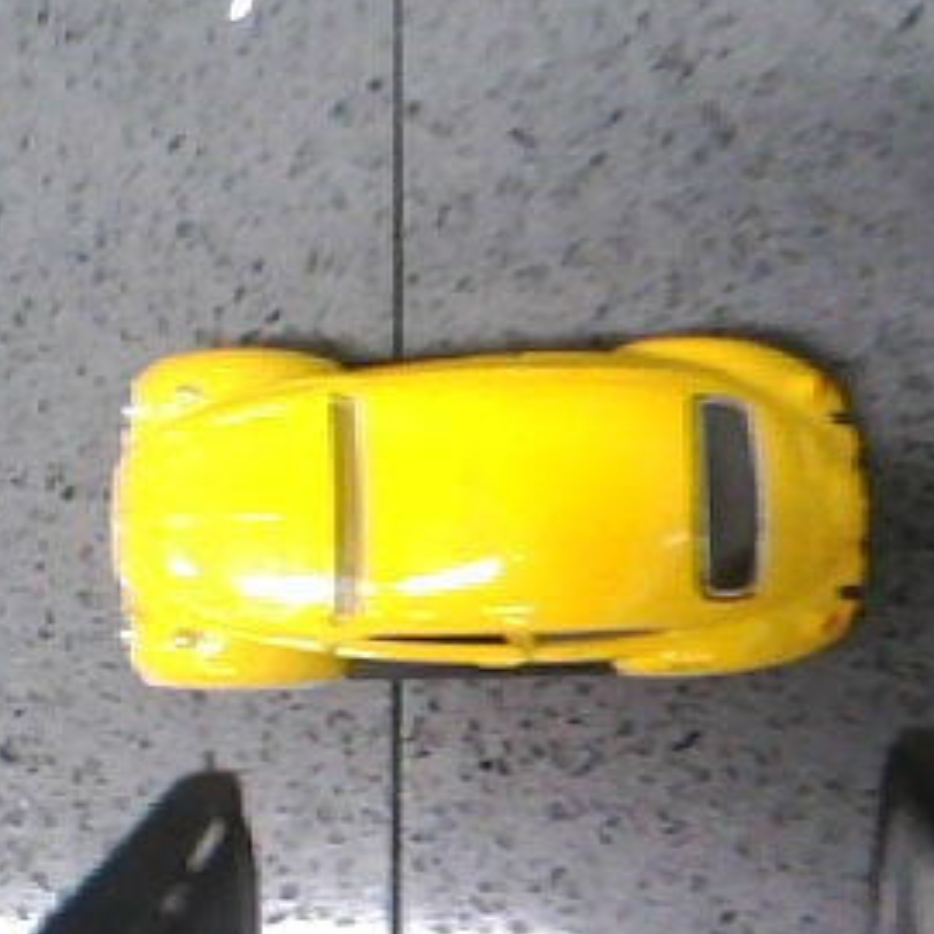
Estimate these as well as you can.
**Width of the yellow beetle @ (642, 508) greater than 2 centimetres? Return a boolean.**
true

**Depth estimate for the yellow beetle @ (642, 508), please. I need it in centimetres. Reply in plain English.**
From the lens, the yellow beetle @ (642, 508) is about 21.6 centimetres away.

**What is the longest measurement of the yellow beetle @ (642, 508), in centimetres? Reply in plain English.**
Measured along its longest side, the yellow beetle @ (642, 508) is about 10.2 centimetres.

